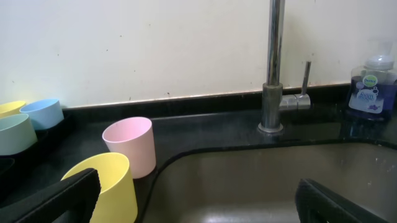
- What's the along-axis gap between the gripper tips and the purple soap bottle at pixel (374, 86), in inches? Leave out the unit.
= 11.7
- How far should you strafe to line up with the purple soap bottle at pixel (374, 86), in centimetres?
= 32.9 to the right
